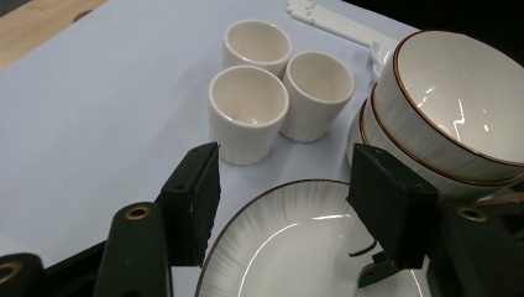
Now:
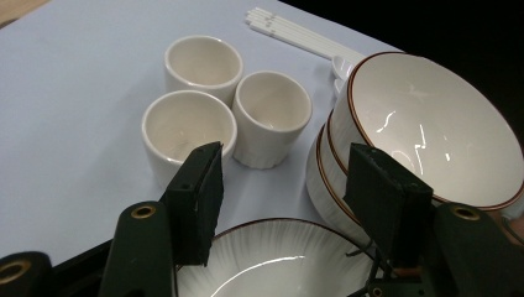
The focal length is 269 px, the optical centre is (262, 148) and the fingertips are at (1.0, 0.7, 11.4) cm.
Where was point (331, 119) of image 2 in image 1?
[374, 93]
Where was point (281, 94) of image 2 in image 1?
[325, 73]
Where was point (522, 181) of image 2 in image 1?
out of view
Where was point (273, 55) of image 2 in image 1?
[314, 41]
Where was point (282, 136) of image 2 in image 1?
[327, 109]
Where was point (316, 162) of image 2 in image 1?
[359, 131]
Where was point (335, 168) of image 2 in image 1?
[378, 134]
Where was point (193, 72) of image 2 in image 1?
[248, 51]
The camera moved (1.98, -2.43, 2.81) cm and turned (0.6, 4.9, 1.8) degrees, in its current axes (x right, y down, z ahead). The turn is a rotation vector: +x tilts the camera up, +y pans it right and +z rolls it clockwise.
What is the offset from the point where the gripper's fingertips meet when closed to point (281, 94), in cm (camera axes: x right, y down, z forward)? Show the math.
Same point in image 1: (325, 73)
Lens distortion: small
Corrected for the turn = (325, 73) rotated by (-0.6, -4.9, -1.8) degrees = (299, 76)
Parallax in x = 299 - 281 = 18 px
Pixels from centre = 299 - 262 = 37 px
Depth = (focal length · move right - pixels from centre · move ahead) / parallax = (269 · 1.98 - 37 · 2.81) / 18 = (532.62 - 103.97) / 18 = 428.65 / 18 = 23.8 cm
Right of the camera = (x - centre x) · depth / focal length = (281 - 262) · 23.8 / 269 = 1.7 cm
Down from the camera = (y - centre y) · depth / focal length = (94 - 148) · 23.8 / 269 = -4.8 cm
From the fingertips = (right, down, depth) - fingertips = (1.7, -4.8, 23.8) - (1.0, 0.7, 11.4) = (0.7, -5.5, 12.4) cm
Between the fingers? no
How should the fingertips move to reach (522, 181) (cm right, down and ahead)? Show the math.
Same point in image 1: out of view, so can't triangulate
Estimated depth ≈ 15.3 cm
Right of the camera = (x - centre x) · depth / focal length = (522 - 262) · 15.3 / 269 = 14.8 cm
Down from the camera = (y - centre y) · depth / focal length = (181 - 148) · 15.3 / 269 = 1.9 cm
From the fingertips = (right, down, depth) - fingertips = (14.8, 1.9, 15.3) - (1.0, 0.7, 11.4) = (13.8, 1.2, 3.9) cm
Between the fingers? no
